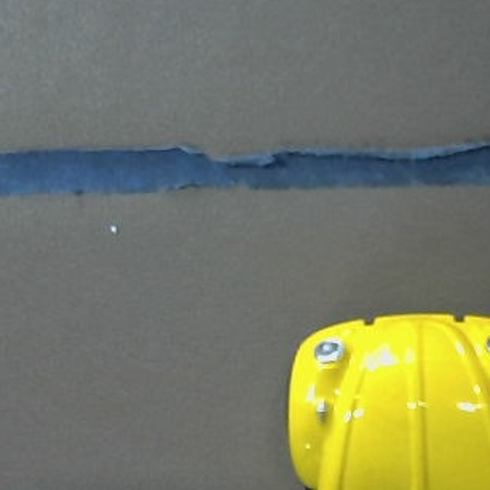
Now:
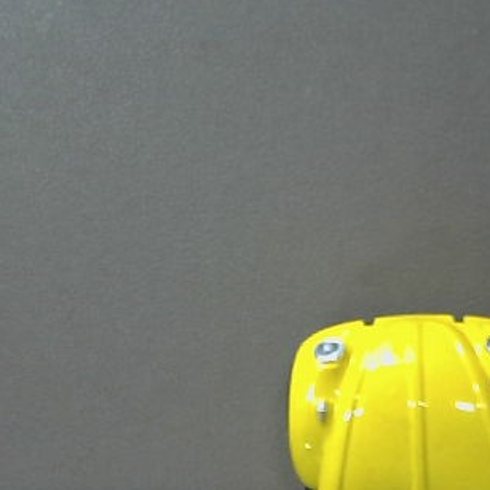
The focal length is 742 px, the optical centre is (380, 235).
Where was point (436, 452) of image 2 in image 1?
moved
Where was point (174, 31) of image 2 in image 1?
[207, 271]
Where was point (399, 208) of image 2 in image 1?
hidden
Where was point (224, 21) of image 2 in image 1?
[257, 263]
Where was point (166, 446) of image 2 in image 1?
out of view
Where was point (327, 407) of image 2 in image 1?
moved
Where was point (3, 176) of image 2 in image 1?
[34, 413]
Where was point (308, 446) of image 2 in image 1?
moved
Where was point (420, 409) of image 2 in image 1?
moved
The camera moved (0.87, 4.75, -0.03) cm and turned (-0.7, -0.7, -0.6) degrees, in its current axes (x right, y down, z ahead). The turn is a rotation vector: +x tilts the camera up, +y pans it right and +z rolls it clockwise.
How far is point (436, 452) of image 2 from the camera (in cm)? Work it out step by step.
Match in image 1: it moved, so can't triangulate
Estimated depth ≈ 11.6 cm
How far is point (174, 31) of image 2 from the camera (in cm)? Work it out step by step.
Match in image 1: (207, 271)
Lens distortion: small
Corrected for the turn = (207, 271) rotated by (0.7, 0.7, 0.6) degrees = (216, 260)
Disparity in y = 260 − 31 = 229 px
Pixels from centre = 260 − 235 = 25 px
Depth = (focal length × move down − pixels from centre × move ahead) ÷ disparity = (742 × 4.75 − 25 × (-0.03)) ÷ 229 = (3524.5 − (-0.75)) ÷ 229 = 3525.25 ÷ 229 = 15.4 cm
